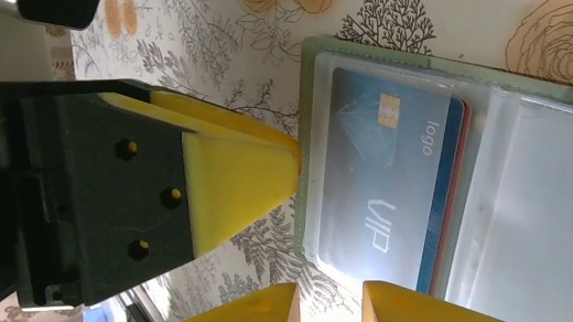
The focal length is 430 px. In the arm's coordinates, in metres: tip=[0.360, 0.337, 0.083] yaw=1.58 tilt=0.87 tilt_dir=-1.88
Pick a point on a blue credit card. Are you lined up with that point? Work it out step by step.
Blue credit card: at (385, 183)
Going straight down, the gripper lands at: (474, 227)
Offset right in the image ≈ -0.035 m
Offset up in the image ≈ 0.006 m
Image right, in the arm's axes = (cos(yaw), sin(yaw)) = (cos(1.58), sin(1.58)) = (-0.009, 1.000)
Image up, in the arm's axes = (-sin(yaw), cos(yaw)) = (-1.000, -0.009)
Move = offset right × image right + offset up × image up = -0.035 × (-0.009, 1.000) + 0.006 × (-1.000, -0.009) = (-0.006, -0.035) m
New position = tip + move = (0.360, 0.337) + (-0.006, -0.035) = (0.354, 0.302) m
Length of the move = √((-0.006)² + (-0.035)²) = 0.036 m
Lined up (within 0.02 m)? 0.036 ≥ 0.02, so no
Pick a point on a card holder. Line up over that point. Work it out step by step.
Card holder: at (557, 246)
Going straight down, the gripper lands at: (474, 227)
Offset right in the image ≈ 0.024 m
Offset up in the image ≈ 0.002 m
Image right, in the arm's axes = (cos(yaw), sin(yaw)) = (cos(1.58), sin(1.58)) = (-0.009, 1.000)
Image up, in the arm's axes = (-sin(yaw), cos(yaw)) = (-1.000, -0.009)
Move = offset right × image right + offset up × image up = 0.024 × (-0.009, 1.000) + 0.002 × (-1.000, -0.009) = (-0.002, 0.024) m
New position = tip + move = (0.360, 0.337) + (-0.002, 0.024) = (0.358, 0.361) m
Length of the move = √((-0.002)² + 0.024²) = 0.024 m
Lined up before the move (within 0.02 m)? 0.024 ≥ 0.02, so no
